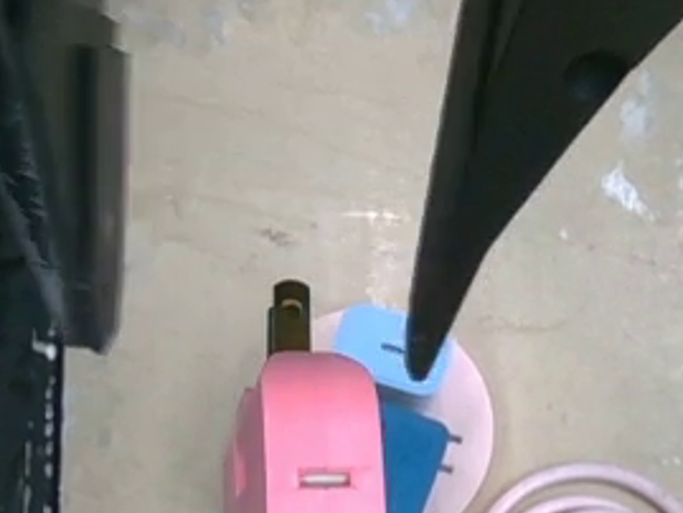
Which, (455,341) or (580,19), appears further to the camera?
(455,341)

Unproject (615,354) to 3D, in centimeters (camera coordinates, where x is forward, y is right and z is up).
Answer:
(47.9, 12.0, -4.3)

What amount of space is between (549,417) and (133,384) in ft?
0.592

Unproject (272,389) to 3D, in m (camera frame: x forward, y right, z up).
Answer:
(0.152, -0.009, -0.019)

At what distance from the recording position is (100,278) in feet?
0.606

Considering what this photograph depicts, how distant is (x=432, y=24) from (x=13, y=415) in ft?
0.858

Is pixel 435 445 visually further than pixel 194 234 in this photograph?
No

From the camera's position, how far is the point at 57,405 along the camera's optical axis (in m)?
0.472

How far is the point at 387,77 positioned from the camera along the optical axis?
0.524 meters

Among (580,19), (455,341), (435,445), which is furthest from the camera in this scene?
(455,341)

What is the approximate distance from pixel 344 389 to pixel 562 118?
0.046 meters

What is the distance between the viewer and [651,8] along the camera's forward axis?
12.4 cm

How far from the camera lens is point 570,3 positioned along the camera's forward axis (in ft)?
0.409

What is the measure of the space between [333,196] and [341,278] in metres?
0.039

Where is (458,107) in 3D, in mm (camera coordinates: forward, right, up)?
(155, 16, 20)

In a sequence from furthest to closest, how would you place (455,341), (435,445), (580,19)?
1. (455,341)
2. (435,445)
3. (580,19)

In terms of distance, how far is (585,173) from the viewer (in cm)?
50.6

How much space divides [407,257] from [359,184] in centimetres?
4.1

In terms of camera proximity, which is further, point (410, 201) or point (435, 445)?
point (410, 201)

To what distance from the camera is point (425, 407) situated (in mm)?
440

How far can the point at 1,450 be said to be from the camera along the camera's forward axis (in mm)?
464

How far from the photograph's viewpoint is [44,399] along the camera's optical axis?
47.1cm

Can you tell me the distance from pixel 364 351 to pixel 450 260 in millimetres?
239
